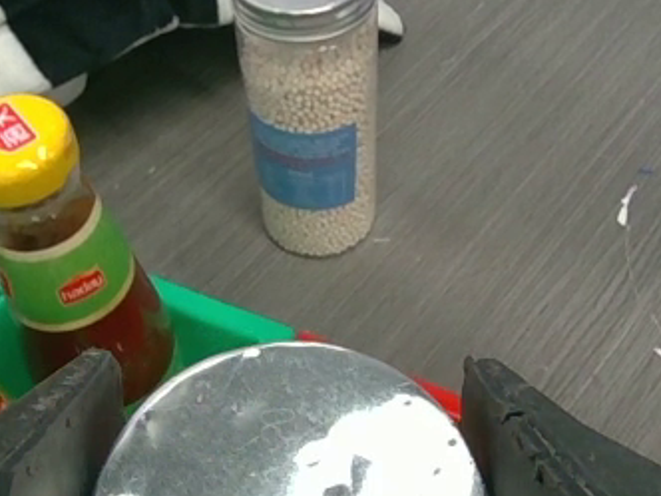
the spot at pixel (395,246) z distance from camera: 44.2cm
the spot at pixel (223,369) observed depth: 13.1cm
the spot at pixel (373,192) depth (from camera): 43.1cm
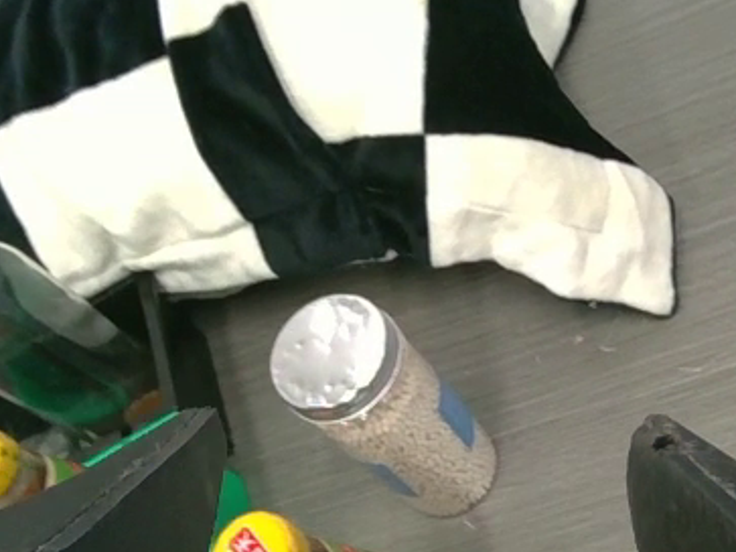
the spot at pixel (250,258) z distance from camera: 51.9cm
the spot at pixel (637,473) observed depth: 14.0cm
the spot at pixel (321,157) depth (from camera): 47.6cm
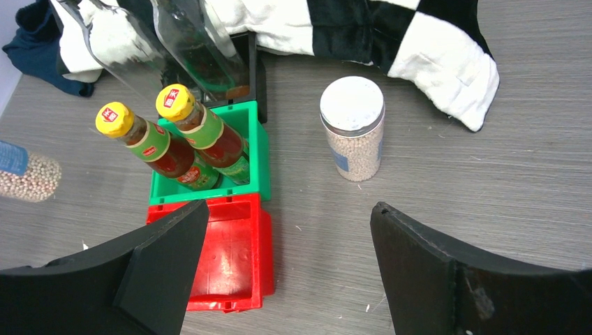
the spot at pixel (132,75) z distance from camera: 34.2cm
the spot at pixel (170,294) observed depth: 10.7cm
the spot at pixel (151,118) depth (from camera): 51.5cm
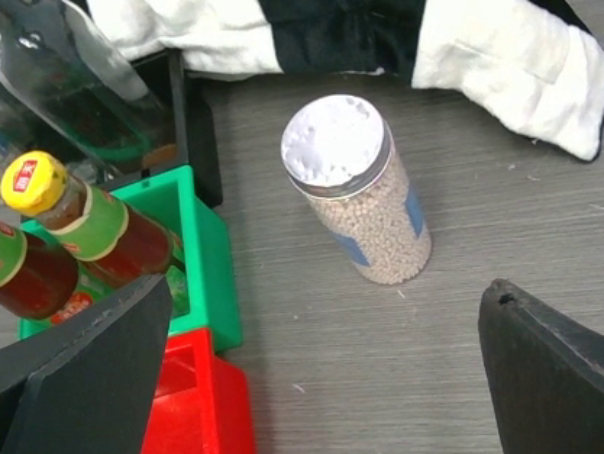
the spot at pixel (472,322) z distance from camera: 40.9cm
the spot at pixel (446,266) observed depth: 43.1cm
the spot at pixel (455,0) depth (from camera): 38.1cm
